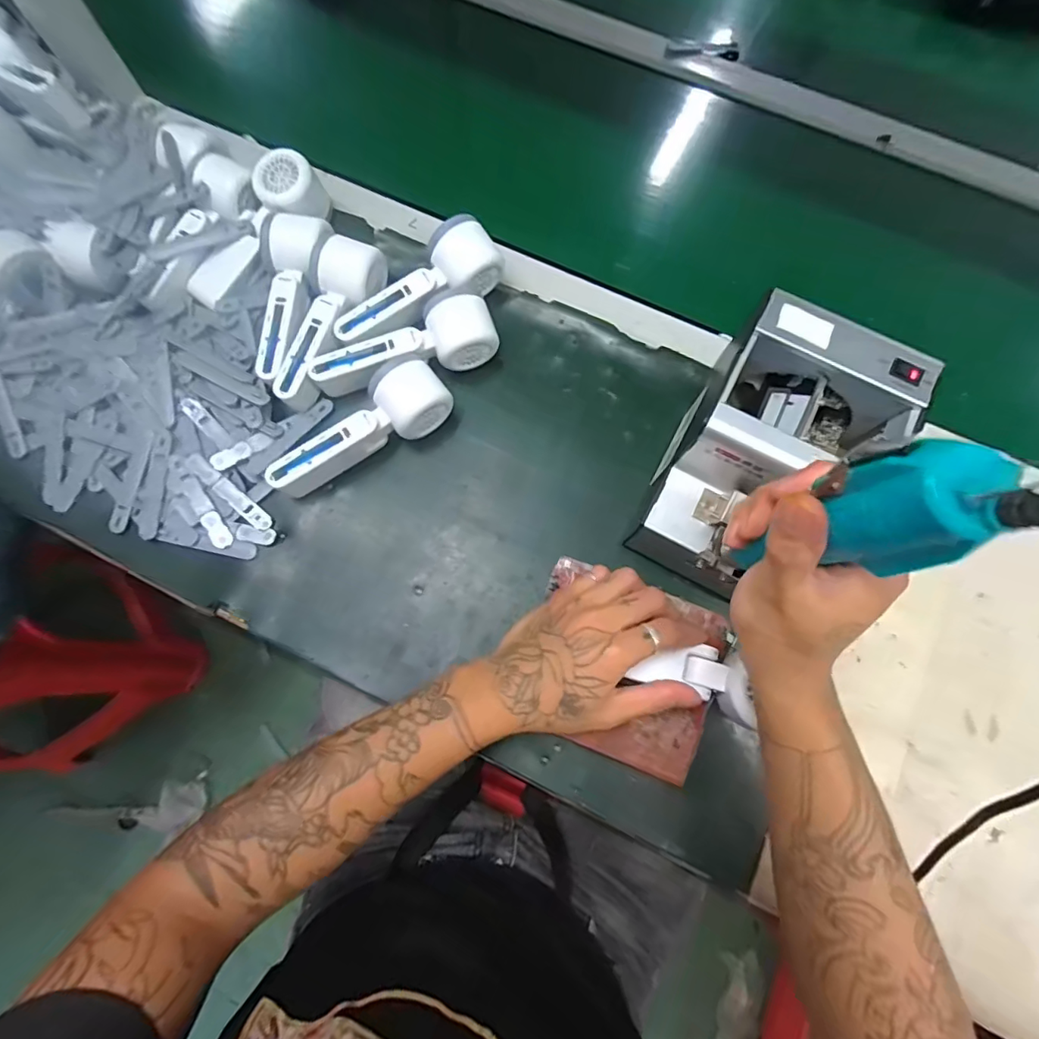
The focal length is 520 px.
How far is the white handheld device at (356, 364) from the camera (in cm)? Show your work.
Endpoints: (321, 391), (492, 319)
Real size ~ 16.7 cm
Apparent size = sqrt((492 - 321)**2 + (391 - 319)**2) = 186 px
Distance from the camera = focal length * real size / apparent size = 520 * 16.7 / 186 = 46.7 cm
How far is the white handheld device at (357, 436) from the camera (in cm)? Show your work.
Endpoints: (288, 496), (438, 376)
Real size ~ 16.6 cm
Apparent size = sqrt((438 - 288)**2 + (496 - 376)**2) = 192 px
Distance from the camera = focal length * real size / apparent size = 520 * 16.6 / 192 = 45.0 cm
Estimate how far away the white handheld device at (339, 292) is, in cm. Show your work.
Endpoints: (360, 242), (299, 411)
Real size ~ 16.2 cm
Apparent size = sqrt((360 - 299)**2 + (411 - 242)**2) = 180 px
Distance from the camera = focal length * real size / apparent size = 520 * 16.2 / 180 = 46.8 cm
